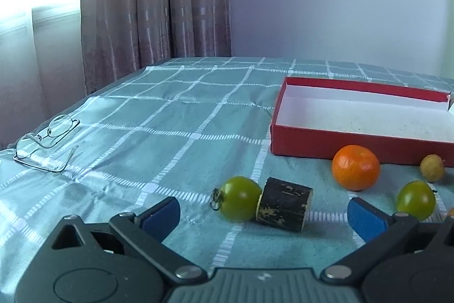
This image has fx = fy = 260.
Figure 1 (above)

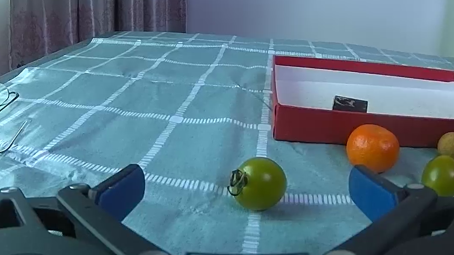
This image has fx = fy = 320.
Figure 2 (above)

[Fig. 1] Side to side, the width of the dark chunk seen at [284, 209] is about 0.032 metres.
